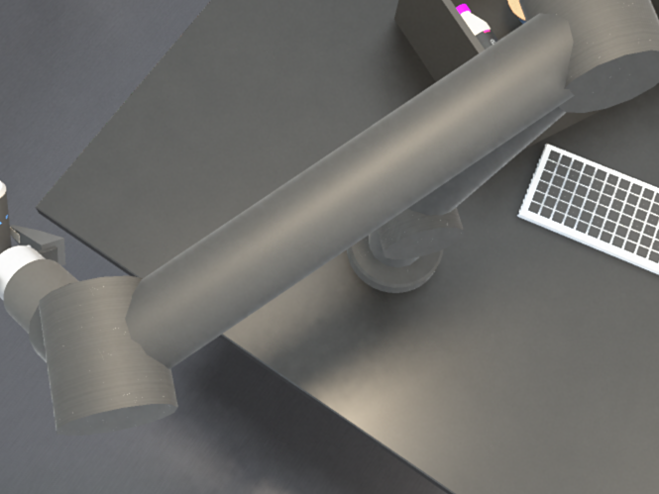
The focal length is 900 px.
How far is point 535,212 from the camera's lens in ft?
4.509

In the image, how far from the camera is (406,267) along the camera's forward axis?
1.311 meters

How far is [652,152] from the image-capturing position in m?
1.441

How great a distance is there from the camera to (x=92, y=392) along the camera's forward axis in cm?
74.0

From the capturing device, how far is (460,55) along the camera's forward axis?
1.338m

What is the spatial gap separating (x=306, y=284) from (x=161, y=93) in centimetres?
39.1

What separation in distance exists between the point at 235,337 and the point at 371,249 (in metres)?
0.235

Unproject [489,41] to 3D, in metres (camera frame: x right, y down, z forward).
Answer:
(0.251, -0.325, 1.428)

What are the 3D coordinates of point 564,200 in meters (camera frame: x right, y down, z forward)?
(0.357, -0.071, 1.385)

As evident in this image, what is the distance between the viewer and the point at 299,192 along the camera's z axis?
2.600 feet

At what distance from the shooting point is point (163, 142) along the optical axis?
1390 mm

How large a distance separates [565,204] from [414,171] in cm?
65.1

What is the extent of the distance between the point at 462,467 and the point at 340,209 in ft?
1.987

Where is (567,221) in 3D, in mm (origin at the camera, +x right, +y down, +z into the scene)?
(358, -39, 1373)

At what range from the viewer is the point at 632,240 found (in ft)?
4.495

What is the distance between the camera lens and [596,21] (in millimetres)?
800
